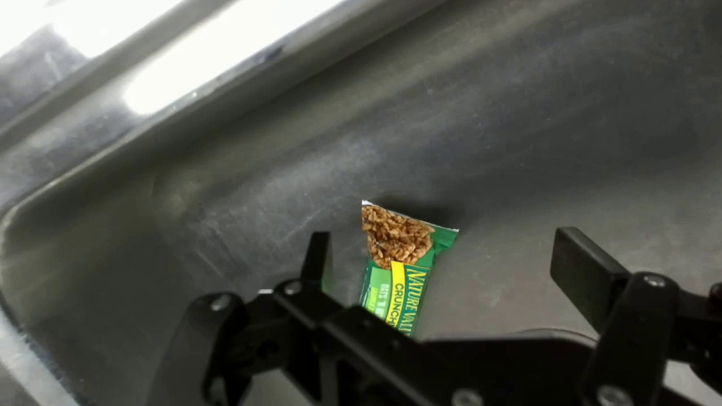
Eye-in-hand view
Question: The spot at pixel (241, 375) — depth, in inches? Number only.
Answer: 4.1

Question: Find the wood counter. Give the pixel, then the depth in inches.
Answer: Not in view.

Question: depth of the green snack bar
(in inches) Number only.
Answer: 10.2

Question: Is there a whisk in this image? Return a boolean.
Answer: False

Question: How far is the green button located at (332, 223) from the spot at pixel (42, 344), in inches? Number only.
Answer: Not in this picture.

